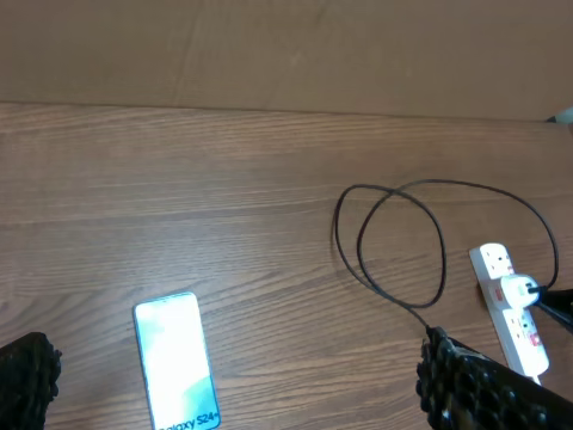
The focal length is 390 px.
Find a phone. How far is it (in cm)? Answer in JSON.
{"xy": [184, 405], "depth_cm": 44.0}
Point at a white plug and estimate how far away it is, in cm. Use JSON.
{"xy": [505, 286], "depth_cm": 59.0}
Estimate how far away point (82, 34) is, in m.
0.421
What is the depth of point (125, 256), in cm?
48.2
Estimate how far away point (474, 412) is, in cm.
7.8
